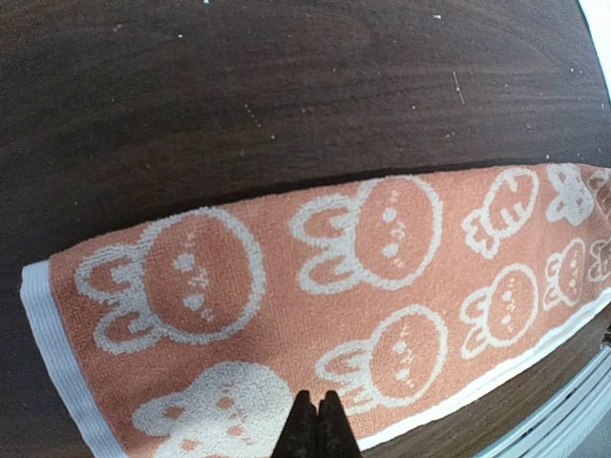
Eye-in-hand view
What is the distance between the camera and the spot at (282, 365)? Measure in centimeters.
Roughly 11.9 centimeters.

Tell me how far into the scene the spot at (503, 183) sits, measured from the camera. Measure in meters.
Roughly 0.142 meters.

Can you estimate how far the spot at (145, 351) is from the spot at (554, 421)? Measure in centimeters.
Roughly 33.3 centimeters.

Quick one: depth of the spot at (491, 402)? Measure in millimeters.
Roughly 171 millimeters.

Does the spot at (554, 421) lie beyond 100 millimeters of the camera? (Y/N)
Y.

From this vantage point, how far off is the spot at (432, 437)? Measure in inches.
Roughly 6.2 inches.

